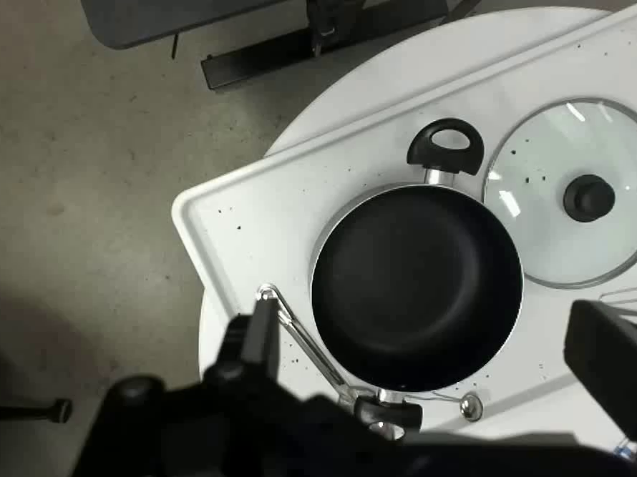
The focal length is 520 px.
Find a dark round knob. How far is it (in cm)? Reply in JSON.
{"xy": [590, 192], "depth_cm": 66.6}
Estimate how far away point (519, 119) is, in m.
0.668
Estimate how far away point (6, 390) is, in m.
1.520
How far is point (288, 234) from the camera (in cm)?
69.1
